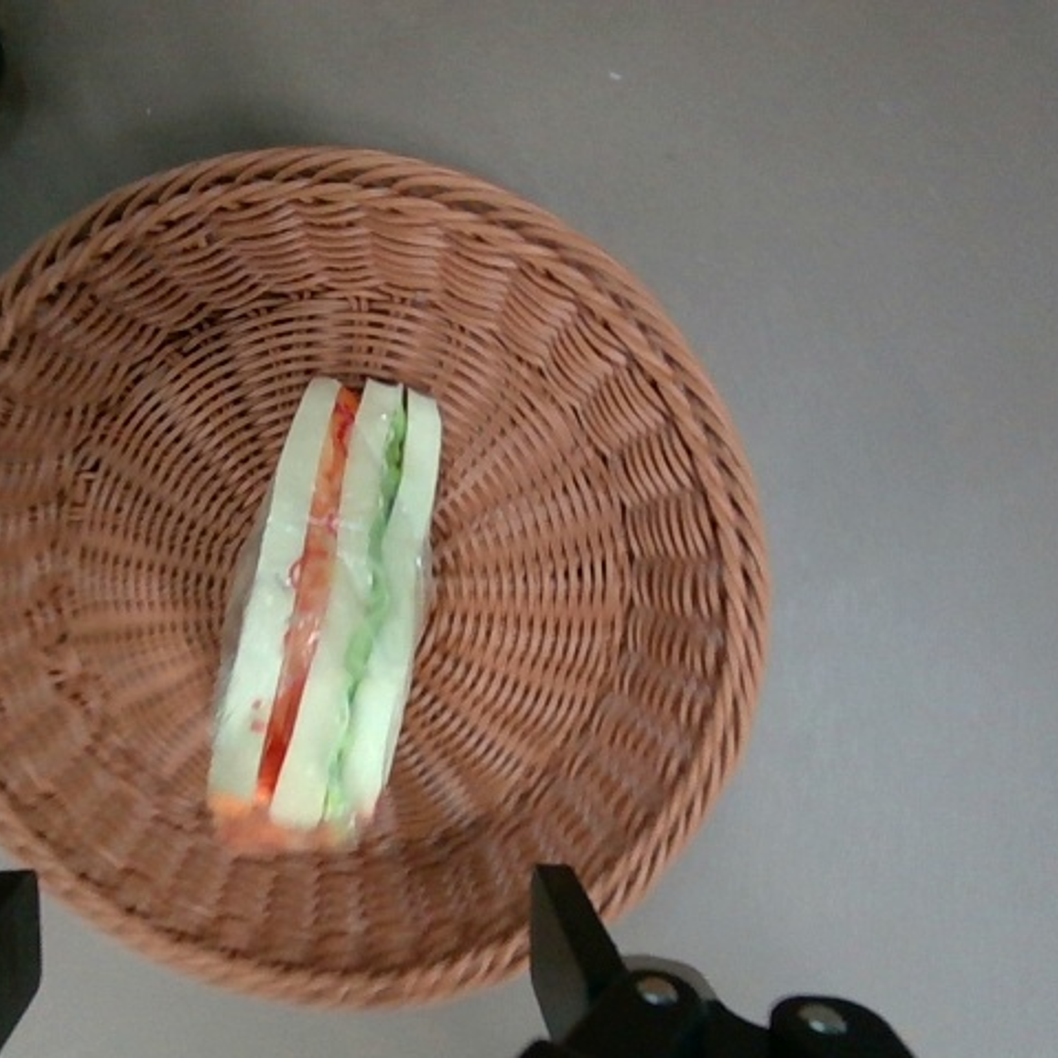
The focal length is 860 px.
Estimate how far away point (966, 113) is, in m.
0.279
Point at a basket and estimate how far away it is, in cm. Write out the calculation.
Pixel: (620, 441)
Edge pixels: (89, 915), (572, 233)
Size in the image = sqrt((572 - 89)**2 + (915 - 233)**2) = 836 px
Physical size ~ 27.5 cm
Depth = focal length * physical size / size in the image = 860 * 27.5 / 836 = 28.3 cm
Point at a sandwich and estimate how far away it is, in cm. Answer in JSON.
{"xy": [327, 622], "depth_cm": 26.5}
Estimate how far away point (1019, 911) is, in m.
0.333
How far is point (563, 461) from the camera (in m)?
0.297
